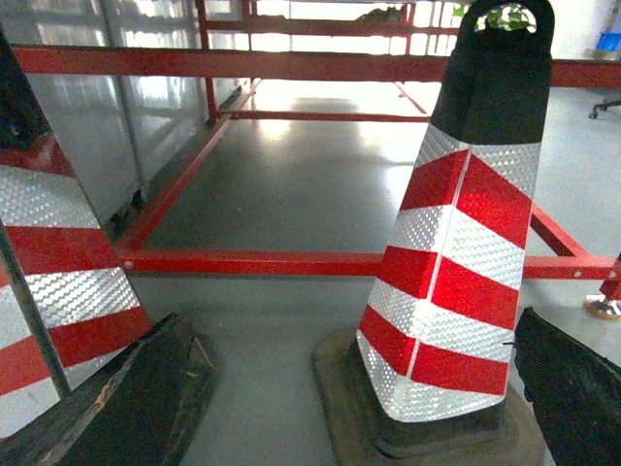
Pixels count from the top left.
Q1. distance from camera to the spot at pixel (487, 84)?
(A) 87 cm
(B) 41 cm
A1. (B)

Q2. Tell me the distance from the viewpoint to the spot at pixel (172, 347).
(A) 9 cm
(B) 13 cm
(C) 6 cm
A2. (A)

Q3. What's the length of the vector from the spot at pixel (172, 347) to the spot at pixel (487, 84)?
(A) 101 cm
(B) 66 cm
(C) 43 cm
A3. (C)

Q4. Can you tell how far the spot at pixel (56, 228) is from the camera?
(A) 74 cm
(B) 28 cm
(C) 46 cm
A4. (C)

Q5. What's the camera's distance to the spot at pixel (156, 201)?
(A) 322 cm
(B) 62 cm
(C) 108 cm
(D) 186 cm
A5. (C)

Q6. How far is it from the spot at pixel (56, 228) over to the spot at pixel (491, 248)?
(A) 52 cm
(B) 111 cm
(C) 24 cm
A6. (A)

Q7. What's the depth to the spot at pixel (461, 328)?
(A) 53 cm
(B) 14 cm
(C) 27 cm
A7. (A)

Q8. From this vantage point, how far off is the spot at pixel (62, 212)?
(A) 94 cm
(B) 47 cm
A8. (B)

